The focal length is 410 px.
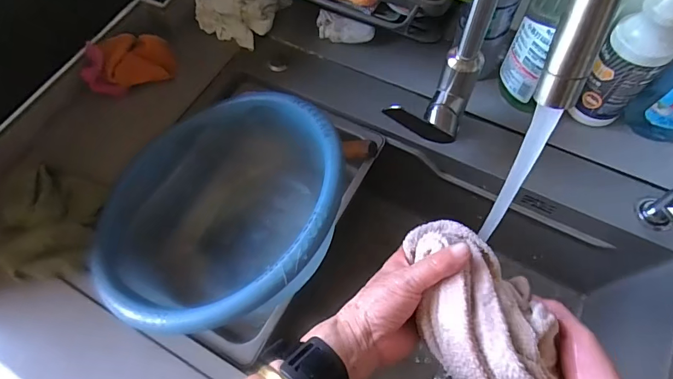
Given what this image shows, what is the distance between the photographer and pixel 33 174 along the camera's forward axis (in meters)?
0.517

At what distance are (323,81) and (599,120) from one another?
0.391 metres

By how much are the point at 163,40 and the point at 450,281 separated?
0.559m

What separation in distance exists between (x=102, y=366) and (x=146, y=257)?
135 millimetres

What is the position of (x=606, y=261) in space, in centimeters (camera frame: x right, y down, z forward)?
(36.1, 9.6, 54.6)

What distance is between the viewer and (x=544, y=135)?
0.253 meters

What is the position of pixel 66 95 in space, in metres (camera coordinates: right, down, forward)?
(-0.375, -0.130, 0.567)

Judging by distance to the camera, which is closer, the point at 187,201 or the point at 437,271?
the point at 437,271

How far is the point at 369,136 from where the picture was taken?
580mm

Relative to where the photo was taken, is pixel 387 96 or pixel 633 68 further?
pixel 387 96

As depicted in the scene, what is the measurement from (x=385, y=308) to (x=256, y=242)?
11.45 inches

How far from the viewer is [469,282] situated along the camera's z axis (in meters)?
0.322

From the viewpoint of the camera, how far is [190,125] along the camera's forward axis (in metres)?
0.564

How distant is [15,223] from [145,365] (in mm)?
238

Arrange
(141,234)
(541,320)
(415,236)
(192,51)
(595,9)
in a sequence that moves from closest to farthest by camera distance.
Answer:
(595,9) → (541,320) → (415,236) → (141,234) → (192,51)

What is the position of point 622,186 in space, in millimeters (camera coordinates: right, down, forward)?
(358, -4, 510)

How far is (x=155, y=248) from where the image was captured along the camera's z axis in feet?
1.787

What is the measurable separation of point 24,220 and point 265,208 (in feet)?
0.954

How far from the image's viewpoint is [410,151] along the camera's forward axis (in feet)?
1.909

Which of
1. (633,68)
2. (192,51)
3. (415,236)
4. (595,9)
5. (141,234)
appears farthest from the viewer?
(192,51)

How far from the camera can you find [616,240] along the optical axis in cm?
51.2

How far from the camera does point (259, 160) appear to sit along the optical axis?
599mm
